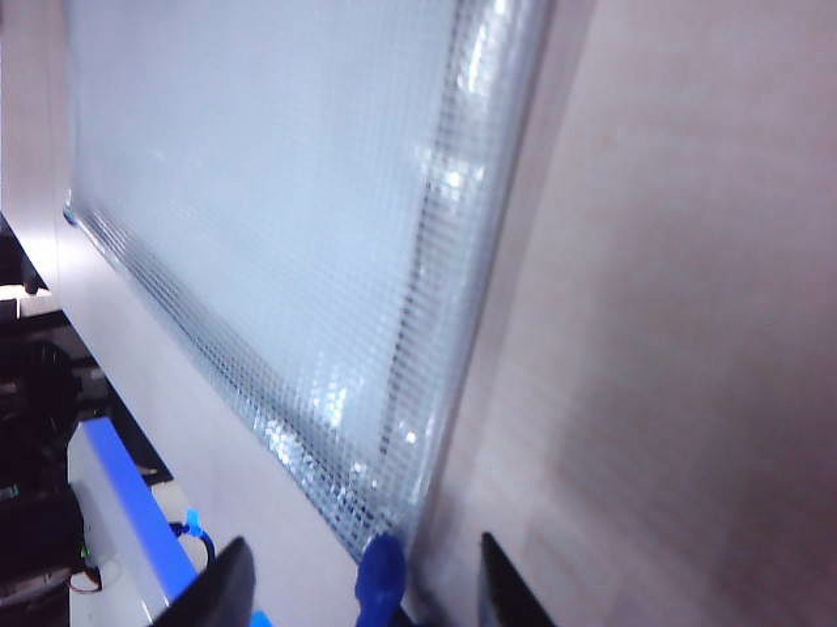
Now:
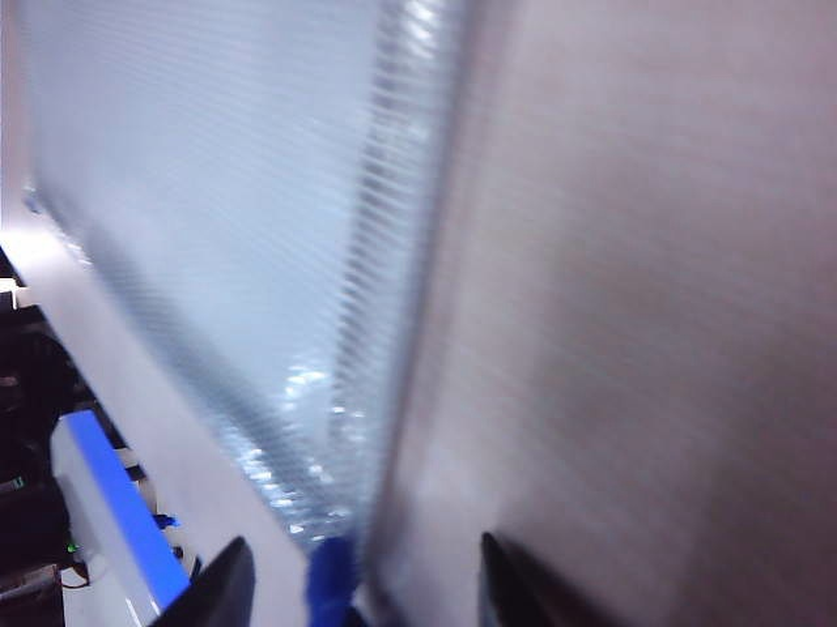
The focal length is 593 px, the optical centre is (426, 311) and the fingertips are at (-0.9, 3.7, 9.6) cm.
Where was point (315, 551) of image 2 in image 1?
[367, 550]
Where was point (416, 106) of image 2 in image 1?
[475, 153]
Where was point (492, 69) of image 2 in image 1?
[546, 122]
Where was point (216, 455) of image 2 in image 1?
[260, 460]
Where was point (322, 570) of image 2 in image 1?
[374, 568]
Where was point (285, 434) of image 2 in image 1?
[333, 441]
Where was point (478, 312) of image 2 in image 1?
[527, 335]
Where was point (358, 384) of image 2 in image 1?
[411, 395]
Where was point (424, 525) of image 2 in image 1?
[468, 527]
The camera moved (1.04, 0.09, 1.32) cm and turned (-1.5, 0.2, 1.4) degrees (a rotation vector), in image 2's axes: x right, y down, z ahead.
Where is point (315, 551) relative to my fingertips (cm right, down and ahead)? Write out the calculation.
Same point in image 1: (367, 550)
Lens distortion: small
Without the rotation = (367, 550) rotated by (1.5, -0.2, -1.4) degrees = (371, 534)
Shift in x = 371 − 315 = 56 px
Pixels from centre = 371 − 426 = -55 px
Depth = (focal length × move right − pixels from centre × move ahead) ÷ shift = (593 × 1.04 − (-55) × 1.32) ÷ 56 = (616.72 − (-72.6)) ÷ 56 = 689.32 ÷ 56 = 12.3 cm
Right of the camera = (x − centre x) × depth ÷ focal length = (315 − 426) × 12.3 ÷ 593 = -2.3 cm
Down from the camera = (y − centre y) × depth ÷ focal length = (551 − 311) × 12.3 ÷ 593 = 5.0 cm
From the fingertips = (right, down, depth) − fingertips = (-2.3, 5.0, 12.3) − (-0.9, 3.7, 9.6) = (-1.4, 1.3, 2.7) cm
Between the fingers? no
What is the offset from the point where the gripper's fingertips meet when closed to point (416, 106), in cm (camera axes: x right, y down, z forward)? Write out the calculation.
Same point in image 1: (475, 153)
Lens distortion: small
Without the rotation = (475, 153) rotated by (1.5, -0.2, -1.4) degrees = (469, 135)
Shift in x = 469 − 416 = 53 px
Pixels from centre = 469 − 426 = 43 px
Depth = (focal length × move right − pixels from centre × move ahead) ÷ shift = (593 × 1.04 − 43 × 1.32) ÷ 53 = (616.72 − 56.76) ÷ 53 = 559.96 ÷ 53 = 10.6 cm
Right of the camera = (x − centre x) × depth ÷ focal length = (416 − 426) × 10.6 ÷ 593 = -0.2 cm
Down from the camera = (y − centre y) × depth ÷ focal length = (106 − 311) × 10.6 ÷ 593 = -3.7 cm
From the fingertips = (right, down, depth) − fingertips = (-0.2, -3.7, 10.6) − (-0.9, 3.7, 9.6) = (0.7, -7.4, 1.0) cm
Between the fingers? no
